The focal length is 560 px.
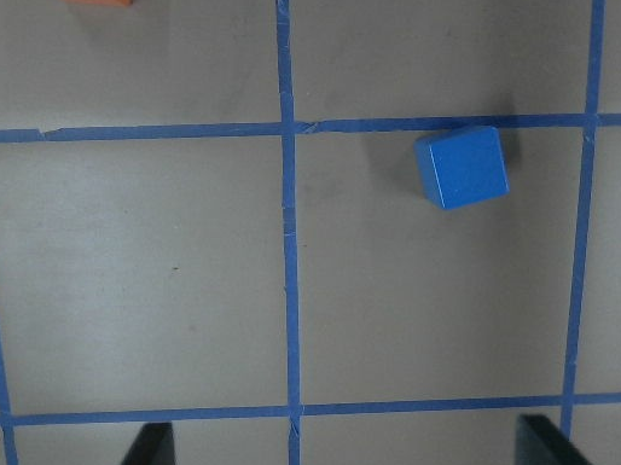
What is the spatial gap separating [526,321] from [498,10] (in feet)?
0.826

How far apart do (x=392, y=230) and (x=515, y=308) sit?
0.412 feet

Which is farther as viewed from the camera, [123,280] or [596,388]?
[596,388]

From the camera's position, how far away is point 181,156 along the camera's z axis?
436mm

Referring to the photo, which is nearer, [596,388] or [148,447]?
[148,447]

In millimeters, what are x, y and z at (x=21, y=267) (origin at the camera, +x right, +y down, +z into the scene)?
(-233, 28, 449)

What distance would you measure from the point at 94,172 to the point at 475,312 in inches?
12.95

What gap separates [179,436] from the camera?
48.6 cm

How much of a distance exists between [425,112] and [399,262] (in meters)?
0.121

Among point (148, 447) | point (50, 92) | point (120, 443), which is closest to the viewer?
point (148, 447)

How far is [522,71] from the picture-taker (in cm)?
43.4

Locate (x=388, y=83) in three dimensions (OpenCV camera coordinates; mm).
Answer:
(60, -114, 432)

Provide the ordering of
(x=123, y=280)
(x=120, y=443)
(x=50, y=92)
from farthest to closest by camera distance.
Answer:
(x=120, y=443), (x=123, y=280), (x=50, y=92)

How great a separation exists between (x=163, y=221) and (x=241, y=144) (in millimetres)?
88

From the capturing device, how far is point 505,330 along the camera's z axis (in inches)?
18.83

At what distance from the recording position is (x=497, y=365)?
0.485 metres

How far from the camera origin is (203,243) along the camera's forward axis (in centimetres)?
45.1

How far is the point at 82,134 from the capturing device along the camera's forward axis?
1.409ft

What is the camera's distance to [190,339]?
1.534 feet

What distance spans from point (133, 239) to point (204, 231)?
0.189 feet

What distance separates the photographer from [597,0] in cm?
42.6

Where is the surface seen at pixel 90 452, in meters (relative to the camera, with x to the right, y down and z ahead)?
(-0.191, 0.191, 0.485)

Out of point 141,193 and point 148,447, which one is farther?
point 141,193
